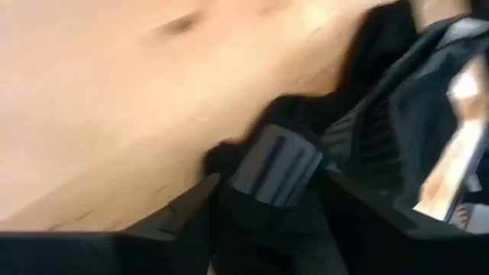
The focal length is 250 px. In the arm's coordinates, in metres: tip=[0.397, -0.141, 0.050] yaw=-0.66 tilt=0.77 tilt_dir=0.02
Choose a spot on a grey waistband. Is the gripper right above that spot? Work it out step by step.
Grey waistband: pixel (279, 165)
Where the gripper would land: (269, 183)
Offset right in the image ≈ -0.006 m (measured in the arm's xy plane; from this camera angle, the point appears right of the landing spot)
Offset up in the image ≈ 0.008 m
Image right, in the arm's axes = (cos(yaw), sin(yaw)) = (cos(-0.66), sin(-0.66)) = (0.790, -0.613)
Image up, in the arm's axes = (-sin(yaw), cos(yaw)) = (0.613, 0.790)
Move = offset right × image right + offset up × image up = -0.006 × (0.790, -0.613) + 0.008 × (0.613, 0.790) = (0.000, 0.010) m
Goal = tip + move = (0.397, -0.141) + (0.000, 0.010) = (0.397, -0.131) m
Length of the move = √(0.000² + 0.010²) = 0.010 m
Lined up (within 0.02 m)? 0.010 < 0.02, so yes
